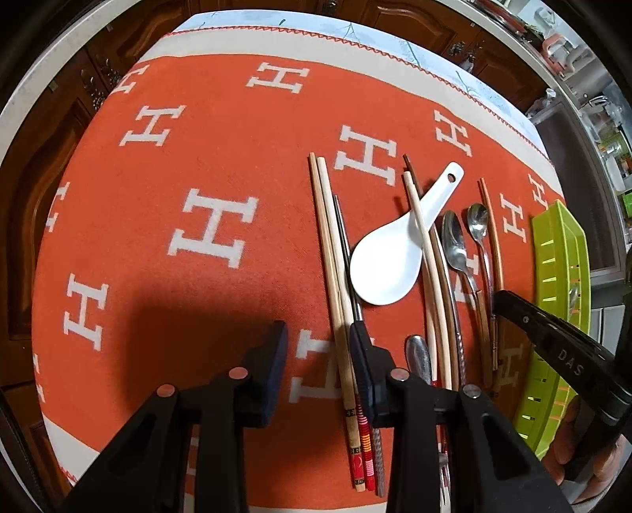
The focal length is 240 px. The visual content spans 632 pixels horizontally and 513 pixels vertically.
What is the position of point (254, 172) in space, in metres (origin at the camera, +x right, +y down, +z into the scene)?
(-0.038, -0.060, 0.142)

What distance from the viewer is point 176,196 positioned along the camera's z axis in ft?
0.429

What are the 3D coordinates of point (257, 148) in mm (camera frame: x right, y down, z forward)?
(-38, -79, 145)

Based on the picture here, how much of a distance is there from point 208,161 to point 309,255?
3.62 inches

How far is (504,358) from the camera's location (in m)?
0.156

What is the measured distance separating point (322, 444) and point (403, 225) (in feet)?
0.485

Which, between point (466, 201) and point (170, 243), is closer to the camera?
point (170, 243)

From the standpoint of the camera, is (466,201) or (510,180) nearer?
(466,201)

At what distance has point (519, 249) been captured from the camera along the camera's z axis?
7.06 inches

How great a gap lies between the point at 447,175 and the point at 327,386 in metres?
0.160

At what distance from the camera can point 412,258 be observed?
5.49 inches

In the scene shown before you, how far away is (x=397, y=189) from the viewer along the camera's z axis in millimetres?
159

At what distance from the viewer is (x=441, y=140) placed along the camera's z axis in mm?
179

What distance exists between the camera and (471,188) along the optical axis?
0.176m

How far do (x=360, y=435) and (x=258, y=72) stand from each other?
0.947 feet

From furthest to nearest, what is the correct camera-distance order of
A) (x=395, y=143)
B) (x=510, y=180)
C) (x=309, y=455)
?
1. (x=510, y=180)
2. (x=395, y=143)
3. (x=309, y=455)

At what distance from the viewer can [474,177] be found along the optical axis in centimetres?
17.9

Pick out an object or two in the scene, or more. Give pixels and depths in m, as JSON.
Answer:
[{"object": "orange cloth", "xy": [221, 166], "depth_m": 0.139}]
